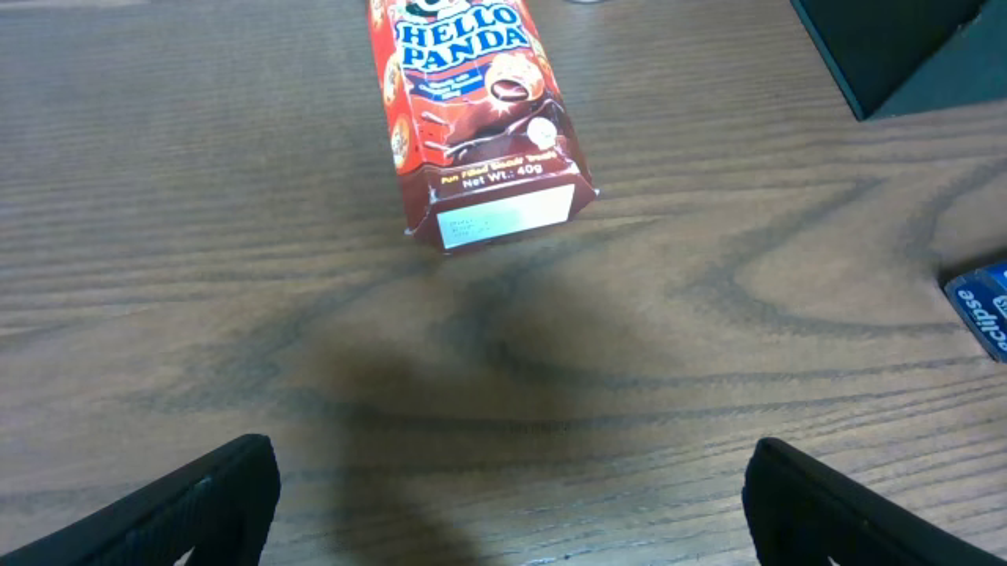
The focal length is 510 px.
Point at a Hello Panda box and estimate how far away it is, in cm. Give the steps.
Position in the image: (471, 109)
Edge pixels: (390, 130), (561, 99)
Size in the image = sqrt((561 - 390)^2 + (130 - 99)^2) = 174 px
True size ≈ 7.2 cm
Depth = focal length * true size / size in the image = 510 * 7.2 / 174 = 21.1 cm
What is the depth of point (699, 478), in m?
0.194
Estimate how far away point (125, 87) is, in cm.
25.1
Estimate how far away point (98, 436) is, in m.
0.192
